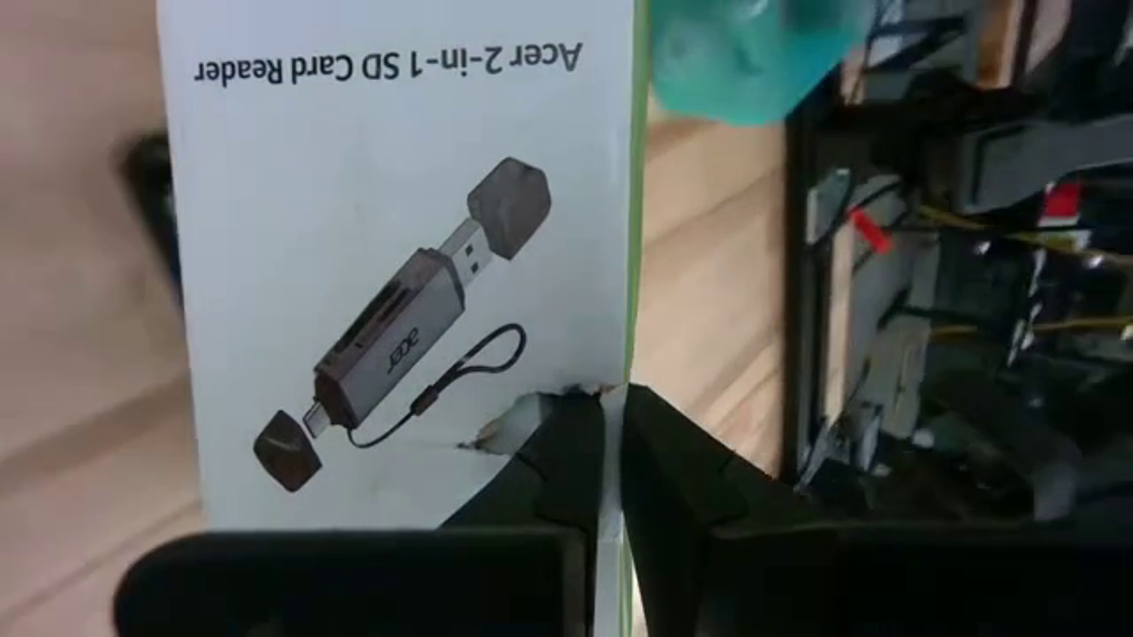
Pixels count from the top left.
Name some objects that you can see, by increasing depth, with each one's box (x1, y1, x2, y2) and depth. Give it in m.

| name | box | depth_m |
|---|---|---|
| black plastic object | [467, 157, 551, 260] | 0.098 |
| black plastic object | [253, 411, 322, 492] | 0.110 |
| translucent teal plastic object | [650, 0, 878, 126] | 0.295 |

